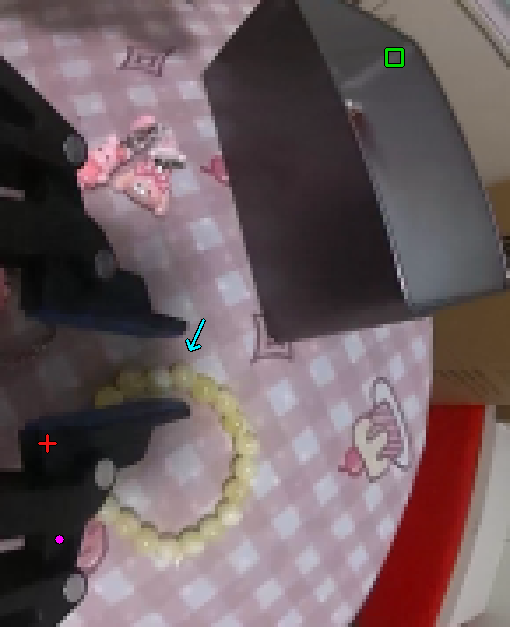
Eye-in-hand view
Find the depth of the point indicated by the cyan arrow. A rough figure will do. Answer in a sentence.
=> The point indicated by the cyan arrow has a depth from the camera of 14cm.
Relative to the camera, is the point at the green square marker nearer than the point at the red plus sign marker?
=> No
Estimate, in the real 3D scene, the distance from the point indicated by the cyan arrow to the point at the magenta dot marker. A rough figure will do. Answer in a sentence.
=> The point at the magenta dot marker lies at a distance from the point indicated by the cyan arrow of about 9cm.
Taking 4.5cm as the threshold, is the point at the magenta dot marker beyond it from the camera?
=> Yes
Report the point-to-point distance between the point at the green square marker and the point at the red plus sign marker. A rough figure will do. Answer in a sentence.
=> Going straight from the point at the green square marker to the point at the red plus sign marker covers 23cm.
